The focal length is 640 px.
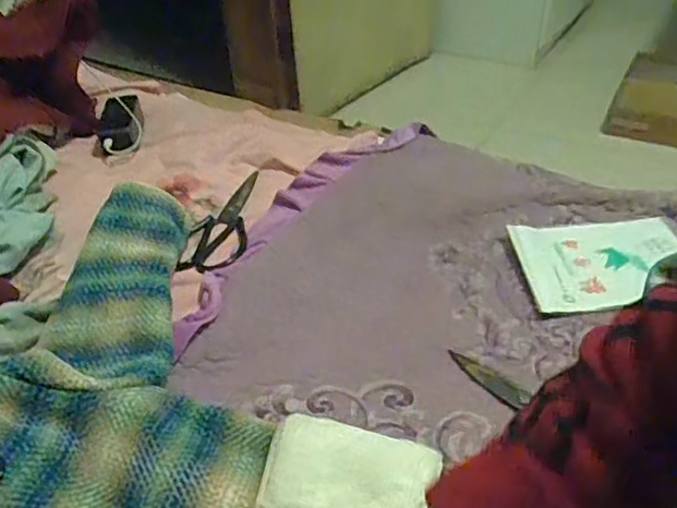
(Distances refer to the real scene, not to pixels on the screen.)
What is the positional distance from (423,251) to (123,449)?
411 mm

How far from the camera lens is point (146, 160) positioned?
979 millimetres

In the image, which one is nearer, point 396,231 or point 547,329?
point 547,329

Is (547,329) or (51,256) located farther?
(51,256)

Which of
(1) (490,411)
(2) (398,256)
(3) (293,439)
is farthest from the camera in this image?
(2) (398,256)

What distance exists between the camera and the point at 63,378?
1.795 ft

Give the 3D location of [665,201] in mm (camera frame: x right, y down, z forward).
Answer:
(420, -68, 840)

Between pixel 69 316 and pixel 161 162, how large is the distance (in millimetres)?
384

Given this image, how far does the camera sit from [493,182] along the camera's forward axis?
86.9cm

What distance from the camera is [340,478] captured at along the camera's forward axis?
1.631 ft

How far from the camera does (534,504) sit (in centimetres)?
34.1

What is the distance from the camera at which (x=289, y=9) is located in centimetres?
215.8

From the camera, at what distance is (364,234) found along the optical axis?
790 millimetres

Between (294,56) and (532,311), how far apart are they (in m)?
2.008

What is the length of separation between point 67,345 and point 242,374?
18.0cm

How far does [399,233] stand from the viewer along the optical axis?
0.794 metres

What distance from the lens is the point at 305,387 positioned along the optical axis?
2.077 feet

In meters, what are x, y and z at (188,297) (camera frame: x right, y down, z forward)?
(-0.173, 0.050, 0.730)

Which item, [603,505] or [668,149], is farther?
[668,149]

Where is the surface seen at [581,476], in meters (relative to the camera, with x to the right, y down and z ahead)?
(0.126, 0.116, 0.337)

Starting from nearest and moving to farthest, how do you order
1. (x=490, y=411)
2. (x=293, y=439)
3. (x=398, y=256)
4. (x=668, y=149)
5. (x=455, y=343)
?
(x=293, y=439) < (x=490, y=411) < (x=455, y=343) < (x=398, y=256) < (x=668, y=149)

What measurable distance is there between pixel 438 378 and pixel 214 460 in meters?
0.232

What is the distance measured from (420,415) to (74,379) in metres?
0.312
